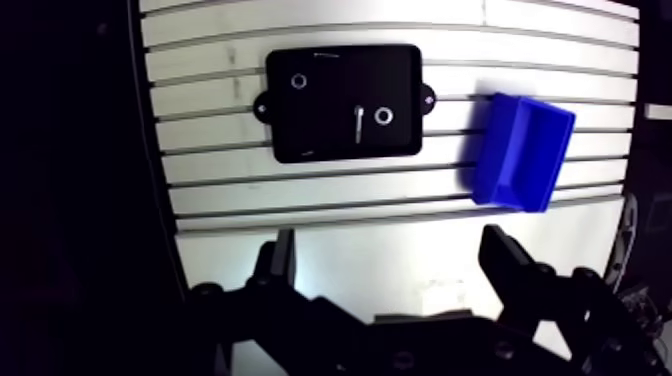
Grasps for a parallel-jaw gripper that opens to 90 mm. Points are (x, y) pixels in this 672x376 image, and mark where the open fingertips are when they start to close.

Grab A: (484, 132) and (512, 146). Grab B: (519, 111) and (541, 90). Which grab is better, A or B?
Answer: A

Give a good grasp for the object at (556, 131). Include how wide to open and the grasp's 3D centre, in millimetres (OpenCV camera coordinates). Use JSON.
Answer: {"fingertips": [[481, 142], [515, 136]], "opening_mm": 55, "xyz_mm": [240, -71, 477]}

